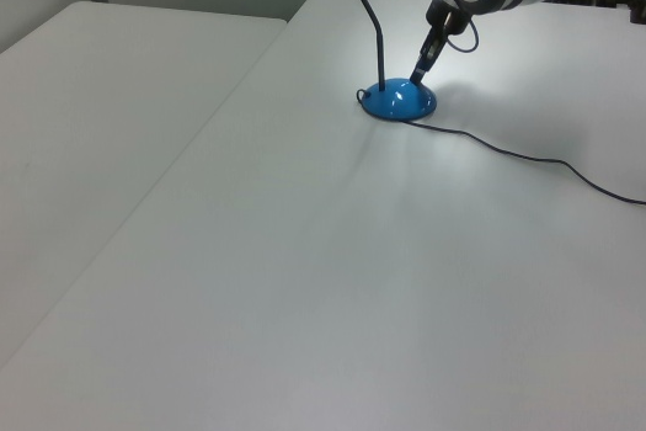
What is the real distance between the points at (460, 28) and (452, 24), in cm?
2.3
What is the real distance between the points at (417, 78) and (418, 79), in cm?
0.3
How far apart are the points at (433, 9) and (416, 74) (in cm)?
13.9
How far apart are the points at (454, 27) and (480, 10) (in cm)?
16.3
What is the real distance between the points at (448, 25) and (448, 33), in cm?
1.7
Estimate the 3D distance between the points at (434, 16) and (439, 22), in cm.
1.4
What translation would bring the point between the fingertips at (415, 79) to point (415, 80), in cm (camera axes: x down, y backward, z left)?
0.4, 1.3, 0.2
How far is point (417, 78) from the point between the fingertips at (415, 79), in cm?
1.8
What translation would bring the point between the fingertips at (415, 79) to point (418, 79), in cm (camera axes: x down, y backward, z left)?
0.3, 1.9, -0.3
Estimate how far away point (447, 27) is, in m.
1.288
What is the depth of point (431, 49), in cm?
130.9
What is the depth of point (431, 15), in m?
1.295
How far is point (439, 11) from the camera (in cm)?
127.8
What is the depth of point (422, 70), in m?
1.379
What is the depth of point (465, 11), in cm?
128.0
